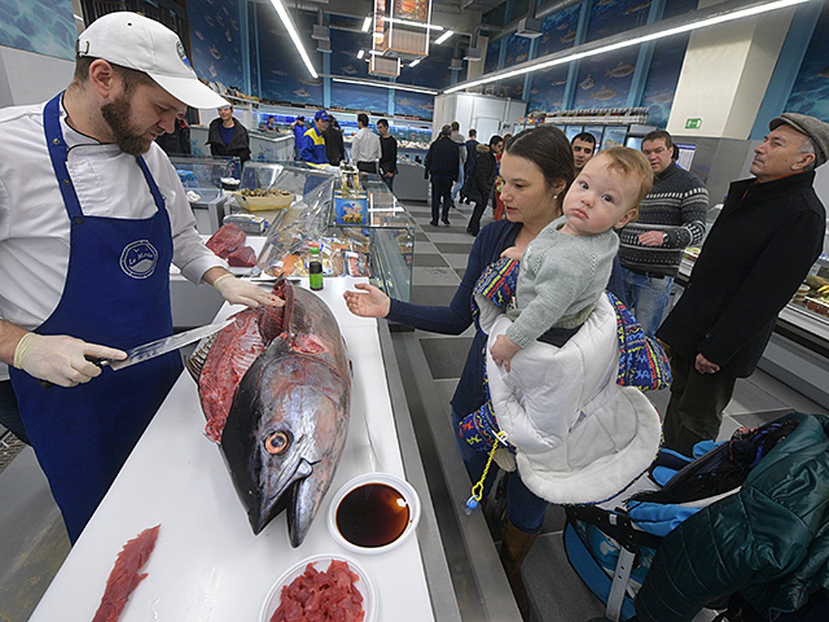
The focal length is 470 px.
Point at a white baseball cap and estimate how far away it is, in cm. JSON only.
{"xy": [148, 54], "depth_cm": 82.5}
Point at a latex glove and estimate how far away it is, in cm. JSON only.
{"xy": [61, 358], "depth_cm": 75.3}
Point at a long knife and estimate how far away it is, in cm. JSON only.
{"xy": [157, 347], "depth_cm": 85.9}
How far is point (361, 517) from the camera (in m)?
0.777
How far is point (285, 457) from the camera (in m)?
0.702
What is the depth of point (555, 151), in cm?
97.7
